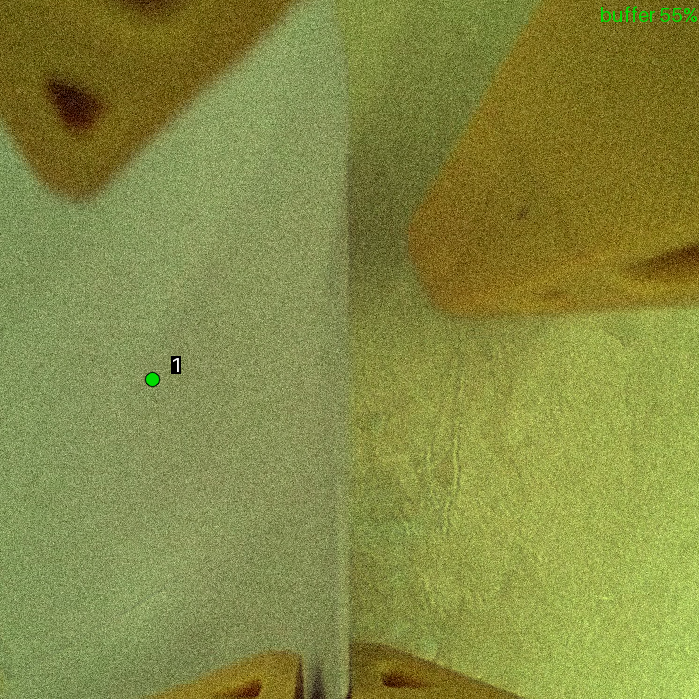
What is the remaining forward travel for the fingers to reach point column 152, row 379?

about 5.0 centimeters

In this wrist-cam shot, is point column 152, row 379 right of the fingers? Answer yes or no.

no

